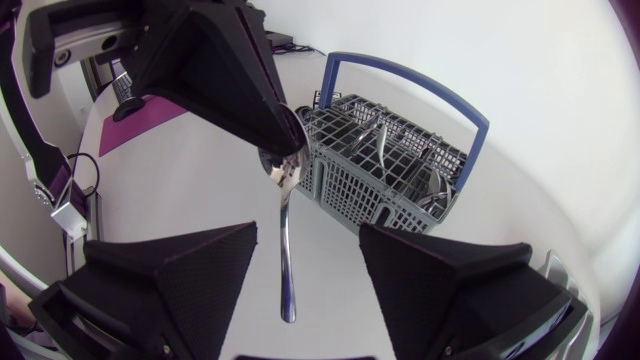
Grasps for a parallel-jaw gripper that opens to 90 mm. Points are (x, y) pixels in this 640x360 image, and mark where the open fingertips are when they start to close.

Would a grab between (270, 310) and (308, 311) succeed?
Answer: Yes

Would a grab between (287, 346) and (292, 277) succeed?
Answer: No

